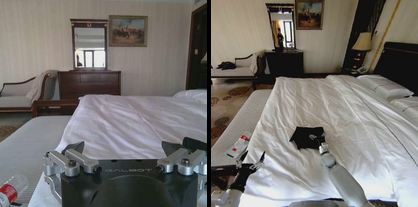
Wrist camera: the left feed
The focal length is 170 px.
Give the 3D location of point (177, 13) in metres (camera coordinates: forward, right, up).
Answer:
(3.509, 1.577, 1.900)

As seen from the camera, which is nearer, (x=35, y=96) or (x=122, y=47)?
(x=35, y=96)

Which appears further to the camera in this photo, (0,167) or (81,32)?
(81,32)

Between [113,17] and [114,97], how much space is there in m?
2.544

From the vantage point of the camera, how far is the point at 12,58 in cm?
355.2

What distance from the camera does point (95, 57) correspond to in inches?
140.90

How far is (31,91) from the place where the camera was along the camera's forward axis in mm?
3147

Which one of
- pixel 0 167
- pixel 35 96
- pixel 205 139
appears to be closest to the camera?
pixel 205 139

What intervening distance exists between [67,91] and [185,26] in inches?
112.10

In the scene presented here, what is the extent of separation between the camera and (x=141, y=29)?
3536 mm

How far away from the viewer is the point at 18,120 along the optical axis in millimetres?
3162

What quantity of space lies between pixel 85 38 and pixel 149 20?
1.383 m

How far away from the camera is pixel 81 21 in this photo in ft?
11.154

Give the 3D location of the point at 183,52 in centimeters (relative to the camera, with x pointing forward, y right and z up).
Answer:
(365.9, 177.2, 112.4)

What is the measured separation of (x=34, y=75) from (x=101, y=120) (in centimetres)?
316.3

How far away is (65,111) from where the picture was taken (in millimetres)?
3293

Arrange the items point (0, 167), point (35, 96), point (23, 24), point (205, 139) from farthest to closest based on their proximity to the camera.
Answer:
point (23, 24) → point (35, 96) → point (0, 167) → point (205, 139)

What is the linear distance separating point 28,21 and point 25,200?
3657 millimetres

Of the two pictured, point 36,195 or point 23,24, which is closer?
point 36,195

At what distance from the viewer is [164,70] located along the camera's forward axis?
3.720 meters

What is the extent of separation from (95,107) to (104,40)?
2627mm

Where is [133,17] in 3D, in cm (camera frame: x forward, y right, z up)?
(348.6, 62.1, 177.9)

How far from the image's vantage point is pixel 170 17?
351.6cm
